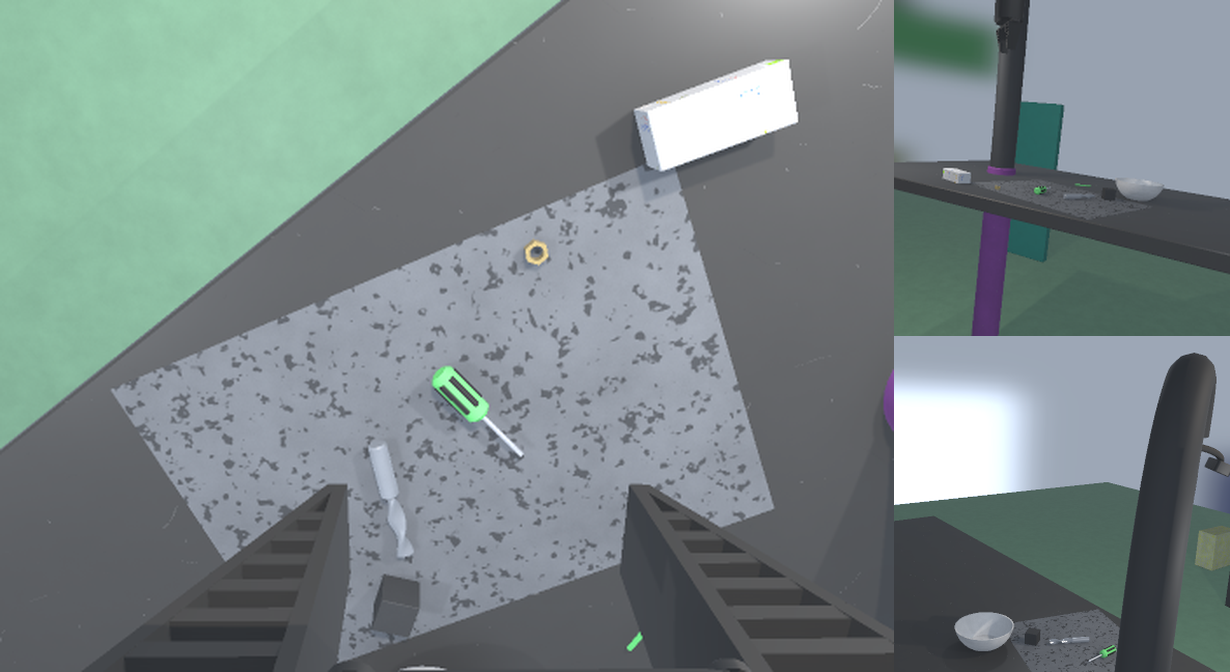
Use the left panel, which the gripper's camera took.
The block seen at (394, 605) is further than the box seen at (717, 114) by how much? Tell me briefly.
by 10.9 centimetres
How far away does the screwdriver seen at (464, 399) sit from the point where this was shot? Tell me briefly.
It's roughly 43.1 centimetres from the lens.
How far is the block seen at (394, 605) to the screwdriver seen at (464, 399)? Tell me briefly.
About 16.0 centimetres apart.
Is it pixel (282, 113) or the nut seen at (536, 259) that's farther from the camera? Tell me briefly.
Pixel (282, 113) is further away.
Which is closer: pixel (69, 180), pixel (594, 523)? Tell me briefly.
Pixel (594, 523) is closest.
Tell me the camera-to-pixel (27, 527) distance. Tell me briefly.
Maybe 47.4 centimetres.
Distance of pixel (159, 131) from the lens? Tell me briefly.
115.2 centimetres or so.
